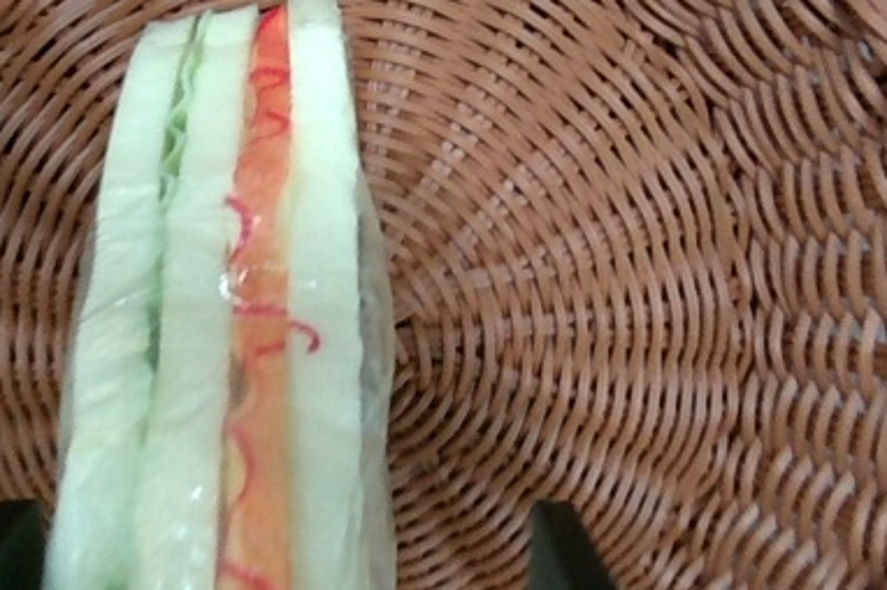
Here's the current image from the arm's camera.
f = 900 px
Operator: Trimming one side off the image so that the basket located at 704,200 stays in, which side goes, the left or right?
[A] right
[B] left
Robot: [B] left
Operator: If this photo were rotated a quarter turn clockwise, which part would the sandwich located at 221,409 end up in, bottom or top?
[A] bottom
[B] top
Robot: [B] top
Operator: Bucketing x into two bins where bin 0 is the left half, which does the part of the basket located at 704,200 fall in, column 1 or column 0?
[A] column 0
[B] column 1
Robot: [B] column 1
